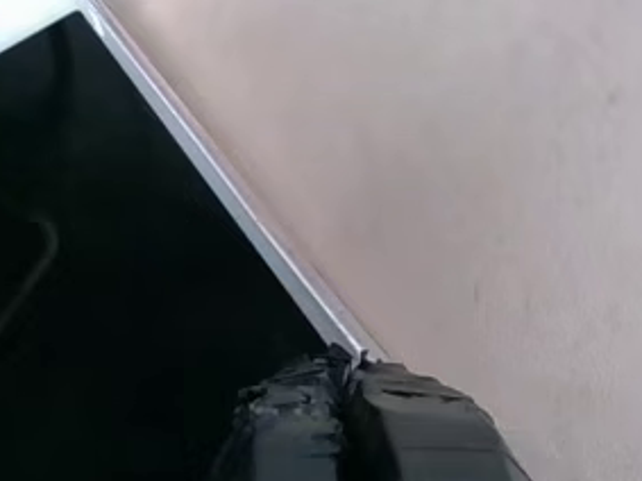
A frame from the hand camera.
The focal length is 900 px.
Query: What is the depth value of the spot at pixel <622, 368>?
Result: It's about 10 cm away.
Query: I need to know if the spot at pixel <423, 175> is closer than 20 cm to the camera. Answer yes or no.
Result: yes
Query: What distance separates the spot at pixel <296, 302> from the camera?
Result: Around 11 cm.
